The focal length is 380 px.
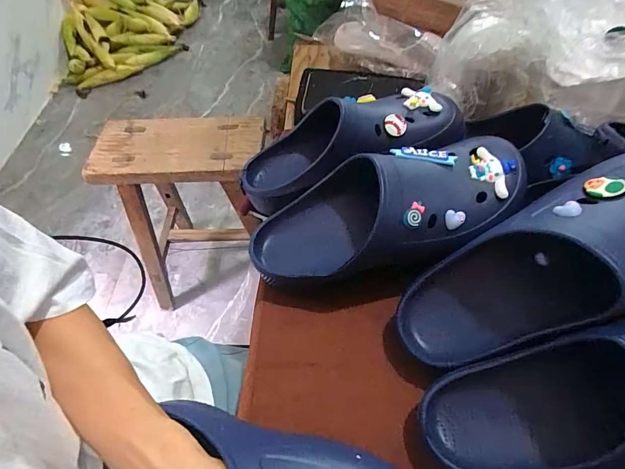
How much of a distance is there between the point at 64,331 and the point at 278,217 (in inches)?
8.86

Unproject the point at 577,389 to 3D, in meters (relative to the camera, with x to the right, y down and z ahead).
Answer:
(0.195, 0.113, 0.280)

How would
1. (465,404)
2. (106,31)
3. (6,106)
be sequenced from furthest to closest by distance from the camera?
1. (106,31)
2. (6,106)
3. (465,404)

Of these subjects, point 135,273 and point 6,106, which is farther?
point 6,106

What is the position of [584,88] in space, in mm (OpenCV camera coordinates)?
(317, -170, 444)

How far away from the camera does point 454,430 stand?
31.2cm

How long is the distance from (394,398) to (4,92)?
201.5cm

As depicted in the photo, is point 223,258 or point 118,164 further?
point 223,258

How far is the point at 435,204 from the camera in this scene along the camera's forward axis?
362 mm

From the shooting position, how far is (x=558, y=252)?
1.121 feet

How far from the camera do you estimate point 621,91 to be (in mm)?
434

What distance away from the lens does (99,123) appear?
1.793 m

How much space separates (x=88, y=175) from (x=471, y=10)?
28.60 inches

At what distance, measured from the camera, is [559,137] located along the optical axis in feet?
1.417

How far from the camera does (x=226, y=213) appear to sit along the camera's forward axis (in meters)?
1.342

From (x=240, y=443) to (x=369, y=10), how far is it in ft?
1.872

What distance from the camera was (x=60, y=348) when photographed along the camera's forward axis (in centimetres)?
30.3

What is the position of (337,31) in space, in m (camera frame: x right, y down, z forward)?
(0.042, -0.337, 0.635)

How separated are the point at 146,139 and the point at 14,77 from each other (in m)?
1.419

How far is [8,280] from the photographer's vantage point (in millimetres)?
281

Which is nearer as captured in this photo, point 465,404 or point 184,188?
point 465,404

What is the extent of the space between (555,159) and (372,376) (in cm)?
31.6

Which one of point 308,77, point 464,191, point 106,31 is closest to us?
point 464,191
